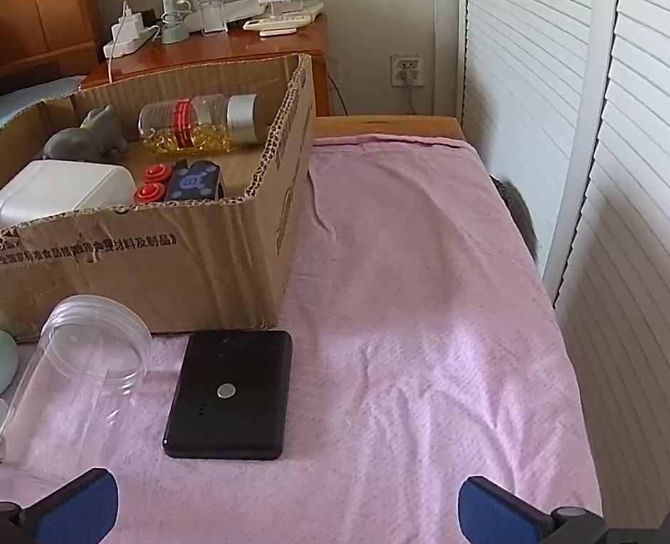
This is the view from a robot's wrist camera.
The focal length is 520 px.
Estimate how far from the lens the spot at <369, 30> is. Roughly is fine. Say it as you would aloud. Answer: one hundred twenty-five centimetres
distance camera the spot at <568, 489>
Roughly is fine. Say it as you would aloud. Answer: eighteen centimetres
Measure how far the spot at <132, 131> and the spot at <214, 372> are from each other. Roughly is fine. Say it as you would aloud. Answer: thirty centimetres
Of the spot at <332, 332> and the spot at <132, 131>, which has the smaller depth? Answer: the spot at <332, 332>
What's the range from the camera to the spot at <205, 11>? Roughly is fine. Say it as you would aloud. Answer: one hundred four centimetres
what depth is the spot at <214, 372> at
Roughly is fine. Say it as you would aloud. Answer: twenty-three centimetres
